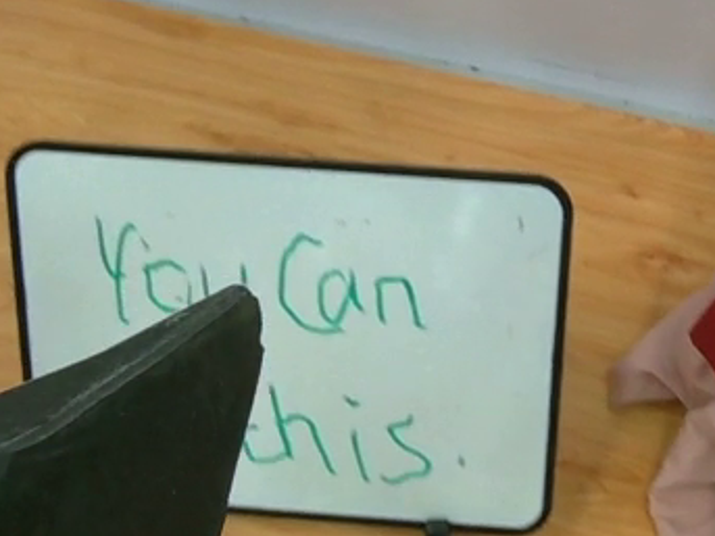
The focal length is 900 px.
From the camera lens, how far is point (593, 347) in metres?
0.612

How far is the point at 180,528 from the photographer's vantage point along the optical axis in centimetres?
12.7

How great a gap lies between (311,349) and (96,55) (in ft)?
1.504

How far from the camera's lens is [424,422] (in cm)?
50.4

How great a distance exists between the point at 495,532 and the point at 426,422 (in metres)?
0.079

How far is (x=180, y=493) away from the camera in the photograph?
0.414 ft

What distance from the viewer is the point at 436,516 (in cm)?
52.2

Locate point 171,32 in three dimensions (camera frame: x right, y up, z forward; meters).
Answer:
(-0.164, 0.217, 0.855)

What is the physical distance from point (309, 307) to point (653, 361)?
0.720 ft

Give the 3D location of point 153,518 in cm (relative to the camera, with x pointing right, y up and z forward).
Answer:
(-2.3, -3.0, 11.8)

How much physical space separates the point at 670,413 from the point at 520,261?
0.638 ft

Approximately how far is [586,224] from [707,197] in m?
0.105

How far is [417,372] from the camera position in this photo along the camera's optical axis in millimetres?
496

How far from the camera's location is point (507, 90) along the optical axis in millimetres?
774

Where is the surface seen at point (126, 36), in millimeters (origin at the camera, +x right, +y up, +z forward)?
(-204, 212, 857)

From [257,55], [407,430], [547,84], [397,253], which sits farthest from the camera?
[257,55]

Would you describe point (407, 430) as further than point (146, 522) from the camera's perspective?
Yes

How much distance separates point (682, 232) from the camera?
662 millimetres

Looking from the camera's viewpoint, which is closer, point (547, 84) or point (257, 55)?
point (547, 84)

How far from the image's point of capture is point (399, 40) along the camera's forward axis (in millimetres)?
812

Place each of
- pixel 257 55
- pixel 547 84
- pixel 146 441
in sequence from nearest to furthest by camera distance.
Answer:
pixel 146 441 < pixel 547 84 < pixel 257 55

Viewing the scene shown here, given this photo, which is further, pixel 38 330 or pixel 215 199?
pixel 38 330

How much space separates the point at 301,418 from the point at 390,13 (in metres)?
0.420
